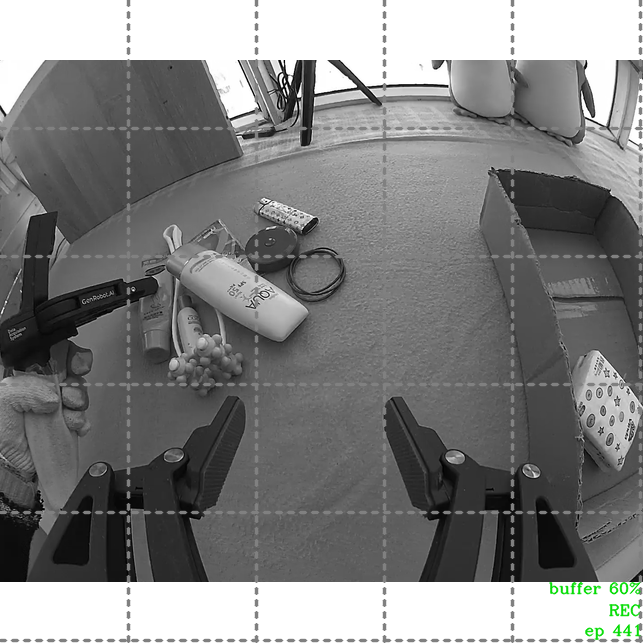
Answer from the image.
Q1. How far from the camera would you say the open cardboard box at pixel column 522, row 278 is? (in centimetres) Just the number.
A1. 14.4

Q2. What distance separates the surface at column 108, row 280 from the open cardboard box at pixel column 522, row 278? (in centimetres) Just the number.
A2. 49.2

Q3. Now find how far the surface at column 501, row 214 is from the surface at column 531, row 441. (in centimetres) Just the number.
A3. 15.9

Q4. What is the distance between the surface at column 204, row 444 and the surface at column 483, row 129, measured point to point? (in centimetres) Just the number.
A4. 50.8

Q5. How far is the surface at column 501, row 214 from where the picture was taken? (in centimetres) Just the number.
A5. 15.9

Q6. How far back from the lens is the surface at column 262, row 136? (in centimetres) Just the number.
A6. 40.4

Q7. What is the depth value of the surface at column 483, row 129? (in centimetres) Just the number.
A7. 30.2

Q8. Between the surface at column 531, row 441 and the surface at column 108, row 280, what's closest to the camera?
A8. surface at column 531, row 441

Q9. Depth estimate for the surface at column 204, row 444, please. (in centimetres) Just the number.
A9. 7.6

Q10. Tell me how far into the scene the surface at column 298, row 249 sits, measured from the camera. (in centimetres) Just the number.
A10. 24.5

